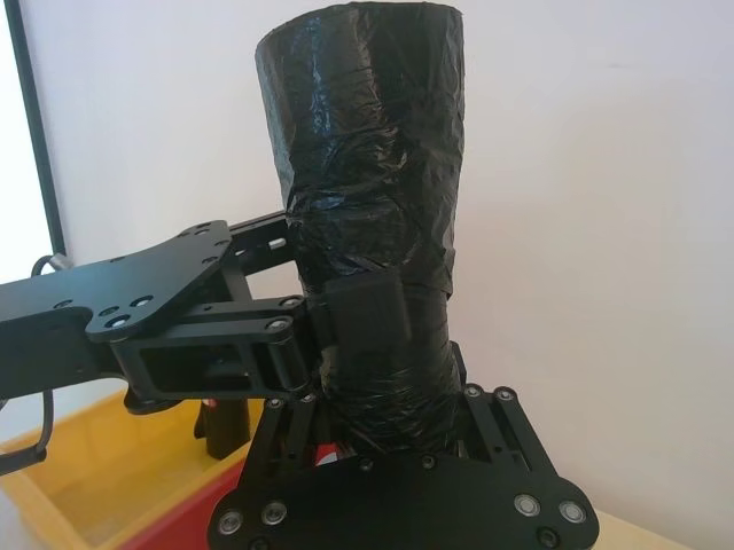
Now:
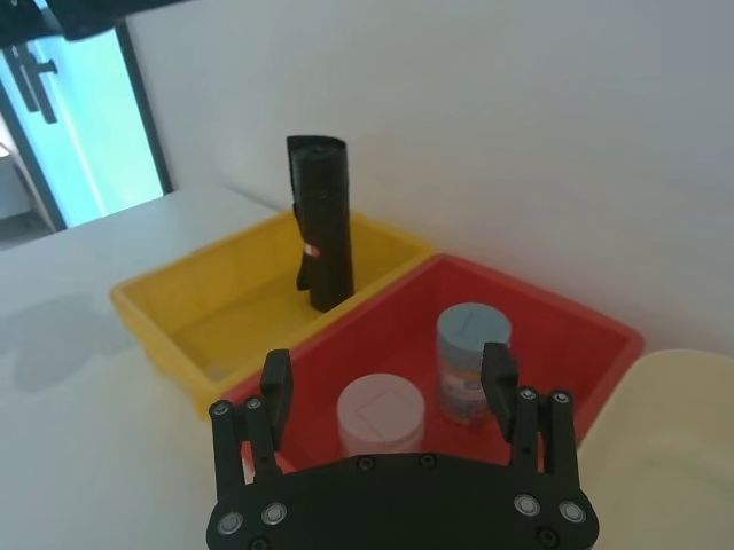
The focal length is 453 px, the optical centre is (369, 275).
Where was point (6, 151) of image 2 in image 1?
out of view
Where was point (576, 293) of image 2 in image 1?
hidden
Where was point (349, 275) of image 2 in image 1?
[246, 422]
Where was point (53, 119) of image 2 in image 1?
out of view
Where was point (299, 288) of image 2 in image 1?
[197, 436]
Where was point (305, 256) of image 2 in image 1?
[203, 406]
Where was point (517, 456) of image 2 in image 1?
on the gripper
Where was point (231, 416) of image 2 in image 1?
on the gripper
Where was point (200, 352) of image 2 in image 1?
[84, 511]
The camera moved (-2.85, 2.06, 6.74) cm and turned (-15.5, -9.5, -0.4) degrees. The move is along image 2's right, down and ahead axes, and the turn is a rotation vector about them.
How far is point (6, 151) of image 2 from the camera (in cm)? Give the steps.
Match in image 1: out of view, so can't triangulate
Depth by eye ≈ 175.6 cm
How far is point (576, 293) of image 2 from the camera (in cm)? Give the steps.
Match in image 1: hidden, so can't triangulate
Depth by eye ≈ 38.1 cm
